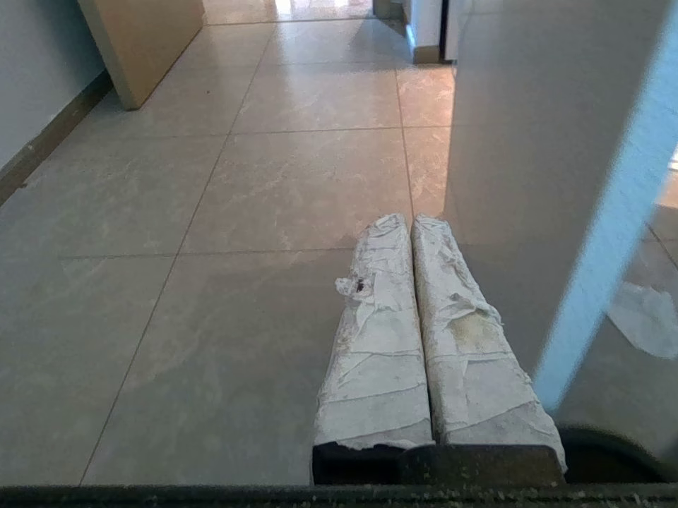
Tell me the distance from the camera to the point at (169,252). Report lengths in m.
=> About 1.20 m from the camera.
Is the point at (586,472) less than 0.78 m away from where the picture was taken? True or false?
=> True
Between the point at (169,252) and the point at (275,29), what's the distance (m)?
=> Close to 1.72 m.
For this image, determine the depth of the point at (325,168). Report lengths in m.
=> Close to 1.43 m.
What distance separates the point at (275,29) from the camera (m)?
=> Depth: 2.44 m.
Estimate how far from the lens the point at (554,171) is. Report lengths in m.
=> Roughly 0.38 m.
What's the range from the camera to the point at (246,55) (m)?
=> Approximately 2.18 m.
